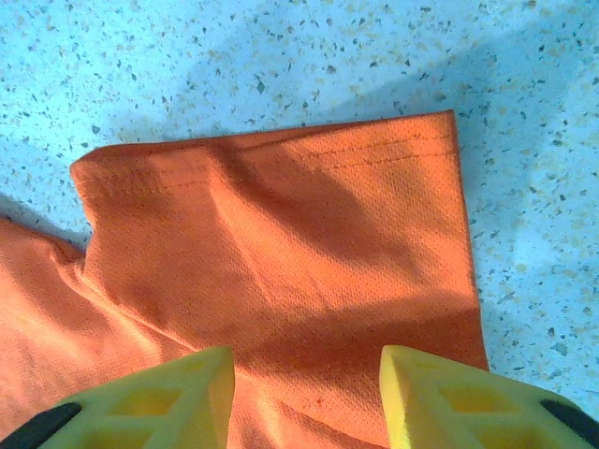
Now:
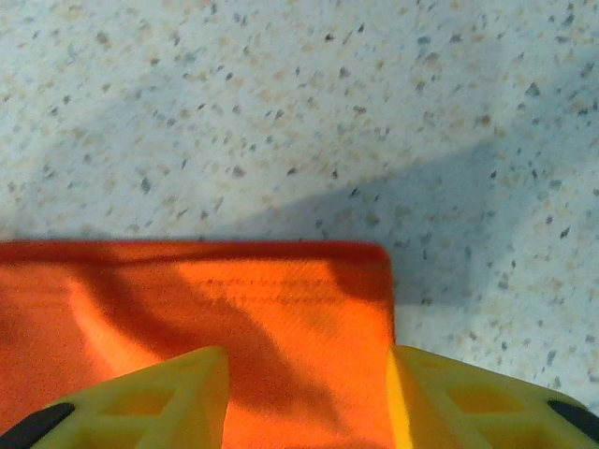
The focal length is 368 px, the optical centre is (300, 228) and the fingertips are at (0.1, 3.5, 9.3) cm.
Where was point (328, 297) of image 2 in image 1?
[405, 155]
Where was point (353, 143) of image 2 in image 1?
[421, 36]
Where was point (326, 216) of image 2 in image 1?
[401, 97]
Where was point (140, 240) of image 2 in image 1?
[256, 131]
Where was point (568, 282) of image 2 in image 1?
out of view
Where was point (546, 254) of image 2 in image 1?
[595, 111]
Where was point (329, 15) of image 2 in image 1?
out of view
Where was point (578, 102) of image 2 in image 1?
out of view
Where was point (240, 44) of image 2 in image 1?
out of view
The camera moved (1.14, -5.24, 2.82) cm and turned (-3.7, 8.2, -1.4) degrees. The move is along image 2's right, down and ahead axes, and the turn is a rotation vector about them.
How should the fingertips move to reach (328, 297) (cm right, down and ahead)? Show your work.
In image 1: (405, 155)
Lens distortion: small
Corrected for the turn = (405, 155) rotated by (3.7, -8.2, 1.4) degrees = (353, 134)
Shift in y = 134 - 297 = -163 px
Pixels from centre = 134 - 228 = -94 px
Depth = (focal length * move down - pixels from centre * move ahead) / shift = (368 * (-5.24) - (-94) * 2.82) / (-163) = (-1928.32 - (-265.08)) / (-163) = -1663.24 / (-163) = 10.2 cm
Right of the camera = (x - centre x) * depth / focal length = (328 - 300) * 10.2 / 368 = 0.8 cm
Down from the camera = (y - centre y) * depth / focal length = (297 - 228) * 10.2 / 368 = 1.9 cm
Offset = (right, down, depth) - fingertips = (0.8, 1.9, 10.2) - (0.1, 3.5, 9.3) = (0.7, -1.6, 0.9) cm
Between the fingers? maybe
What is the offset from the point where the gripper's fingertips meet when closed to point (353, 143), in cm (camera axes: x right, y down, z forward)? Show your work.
In image 1: (421, 36)
Lens distortion: small
Corrected for the turn = (421, 36) rotated by (3.7, -8.2, 1.4) degrees = (373, 15)
Shift in y = 15 - 143 = -128 px
Pixels from centre = 15 - 228 = -213 px
Depth = (focal length * move down - pixels from centre * move ahead) / shift = (368 * (-5.24) - (-213) * 2.82) / (-128) = (-1928.32 - (-600.66)) / (-128) = -1327.66 / (-128) = 10.4 cm
Right of the camera = (x - centre x) * depth / focal length = (353 - 300) * 10.4 / 368 = 1.5 cm
Down from the camera = (y - centre y) * depth / focal length = (143 - 228) * 10.4 / 368 = -2.4 cm
Offset = (right, down, depth) - fingertips = (1.5, -2.4, 10.4) - (0.1, 3.5, 9.3) = (1.4, -5.9, 1.1) cm
Between the fingers? no
